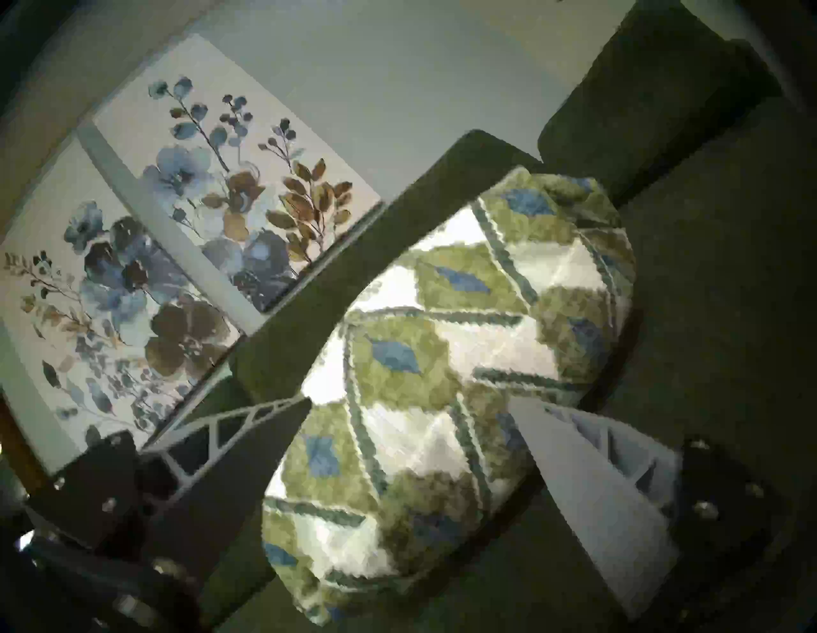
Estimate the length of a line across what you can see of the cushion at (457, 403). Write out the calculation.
True span ~ 18.8 cm
Edges: (346, 312), (532, 465)
Apparent span = sqrt((532 - 346)**2 + (465 - 312)**2) = 241 px
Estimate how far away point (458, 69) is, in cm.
129.2
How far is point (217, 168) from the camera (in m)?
1.045
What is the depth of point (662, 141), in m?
0.435
